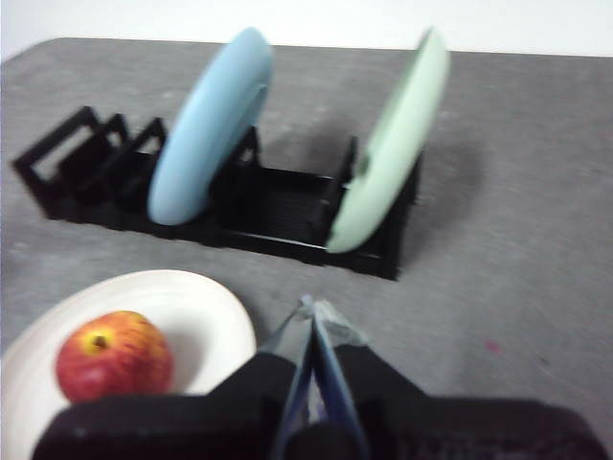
1. For this image, determine the depth of the point at column 80, row 119.
[1] 42.0 inches
[2] 19.9 inches
2
2. I'm wondering how far the point at column 259, row 265 is from the point at column 260, row 175.
[1] 2.4 inches
[2] 4.8 inches
2
3. I want the one farther from the camera, the point at column 269, row 64 or the point at column 260, row 175.
[1] the point at column 269, row 64
[2] the point at column 260, row 175
2
4. Let me know the depth of the point at column 259, row 265.
[1] 8.7 inches
[2] 16.4 inches
2
